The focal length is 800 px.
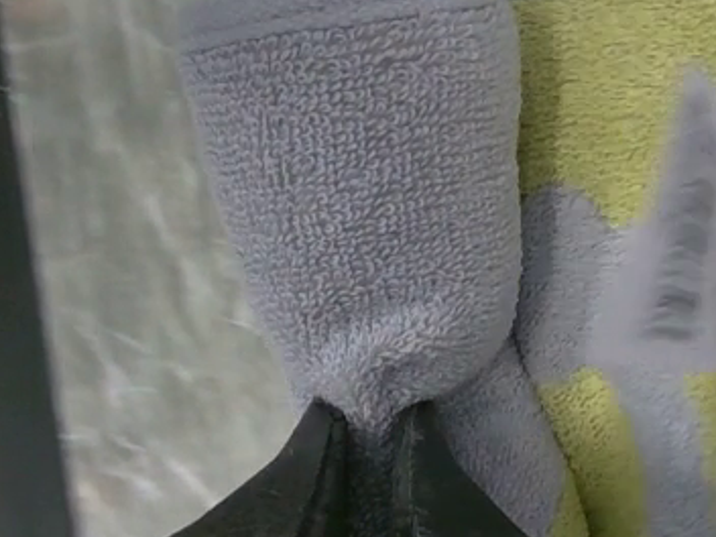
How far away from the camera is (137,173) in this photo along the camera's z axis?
10.17 inches

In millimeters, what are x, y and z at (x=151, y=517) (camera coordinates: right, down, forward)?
(-75, 91, 291)

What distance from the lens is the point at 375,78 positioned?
0.117m

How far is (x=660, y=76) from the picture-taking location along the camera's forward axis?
0.127 meters

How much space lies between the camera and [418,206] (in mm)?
123

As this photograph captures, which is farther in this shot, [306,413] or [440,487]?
[306,413]

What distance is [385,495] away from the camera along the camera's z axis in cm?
11.2

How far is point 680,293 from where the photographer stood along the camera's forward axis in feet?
0.419

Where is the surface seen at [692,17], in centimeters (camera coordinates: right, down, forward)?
(5.2, -3.9, 12.2)

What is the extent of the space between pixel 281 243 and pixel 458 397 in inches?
1.61

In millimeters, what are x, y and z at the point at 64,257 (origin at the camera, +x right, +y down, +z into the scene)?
(-109, -4, 305)

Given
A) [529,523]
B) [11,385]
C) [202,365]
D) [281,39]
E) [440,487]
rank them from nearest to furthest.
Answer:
[440,487]
[281,39]
[529,523]
[202,365]
[11,385]

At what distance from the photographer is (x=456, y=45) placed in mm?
118

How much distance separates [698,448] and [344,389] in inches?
2.35

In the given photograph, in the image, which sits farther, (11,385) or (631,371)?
(11,385)

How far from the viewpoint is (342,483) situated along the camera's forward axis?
0.346 ft

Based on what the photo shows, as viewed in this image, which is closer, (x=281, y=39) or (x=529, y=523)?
(x=281, y=39)

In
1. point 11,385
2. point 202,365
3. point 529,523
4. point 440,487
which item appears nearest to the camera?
point 440,487

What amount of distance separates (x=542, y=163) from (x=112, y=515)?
244 millimetres

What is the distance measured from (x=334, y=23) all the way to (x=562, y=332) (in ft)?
0.220

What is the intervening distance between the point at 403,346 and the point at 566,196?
4.1 centimetres

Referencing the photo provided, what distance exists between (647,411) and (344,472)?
57 mm

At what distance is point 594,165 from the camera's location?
136 millimetres
